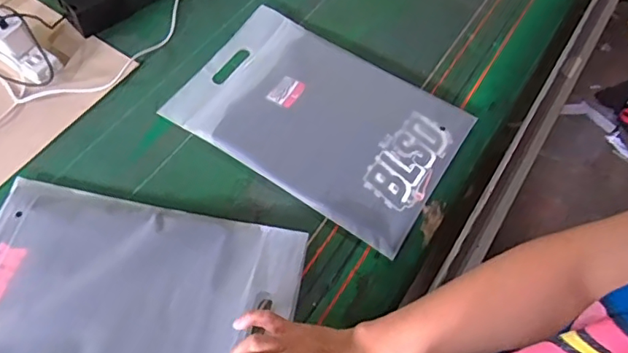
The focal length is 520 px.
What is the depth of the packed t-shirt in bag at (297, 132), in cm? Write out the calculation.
Edges: (212, 56), (432, 193)
Physical size ~ 36.0 cm
Size in the image = sqrt((432 - 212)**2 + (193 - 56)**2) = 259 px
Distance from the camera = focal length * physical size / size in the image = 520 * 36.0 / 259 = 72.3 cm
